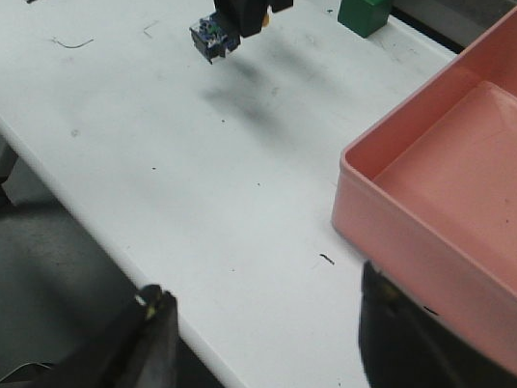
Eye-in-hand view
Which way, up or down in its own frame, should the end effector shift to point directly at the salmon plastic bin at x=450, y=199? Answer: Down
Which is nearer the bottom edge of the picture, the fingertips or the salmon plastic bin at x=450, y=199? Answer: The fingertips
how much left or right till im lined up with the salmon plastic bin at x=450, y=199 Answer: Right by 19.1 centimetres
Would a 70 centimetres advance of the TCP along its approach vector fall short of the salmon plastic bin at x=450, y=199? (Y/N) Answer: N
